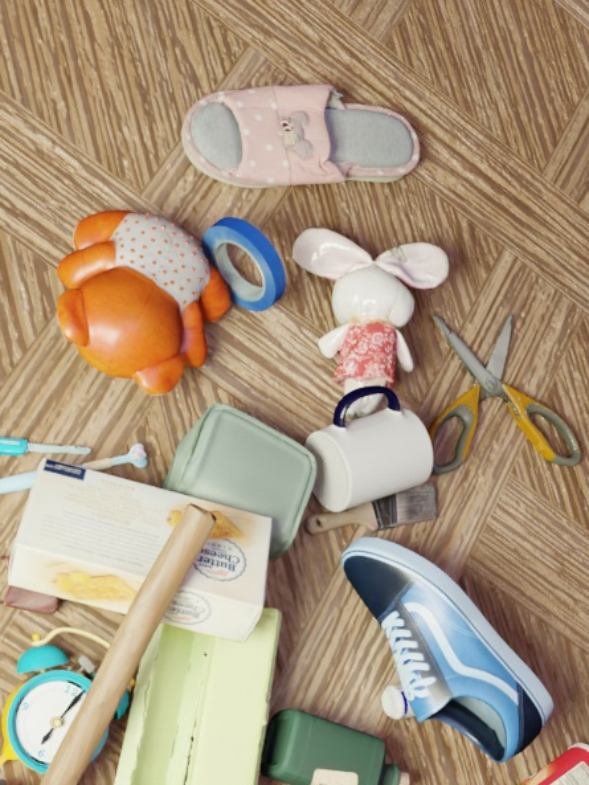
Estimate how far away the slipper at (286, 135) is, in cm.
124.6
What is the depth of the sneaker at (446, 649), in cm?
110.1
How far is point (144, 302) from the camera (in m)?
1.058
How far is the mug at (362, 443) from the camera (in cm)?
115.1
